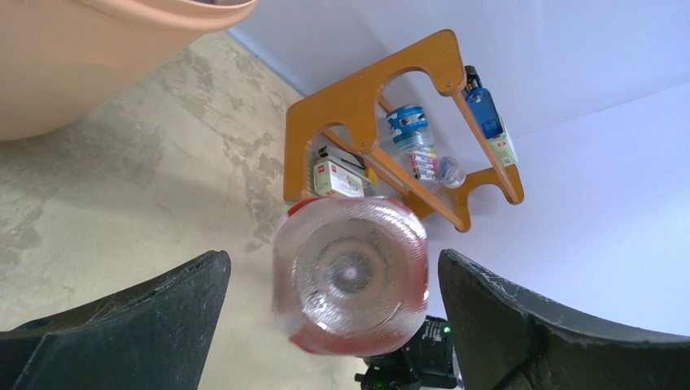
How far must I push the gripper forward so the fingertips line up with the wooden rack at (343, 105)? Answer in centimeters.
40.0 centimeters
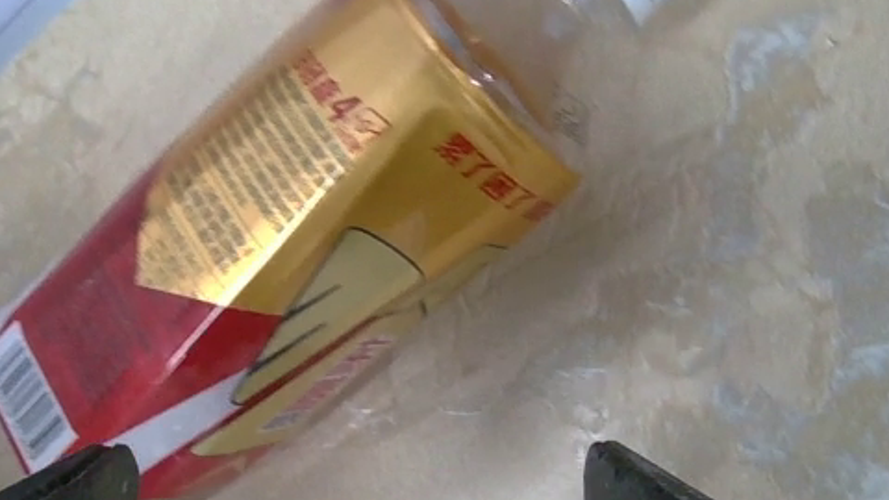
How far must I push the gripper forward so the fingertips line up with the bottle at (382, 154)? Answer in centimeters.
4.0 centimeters
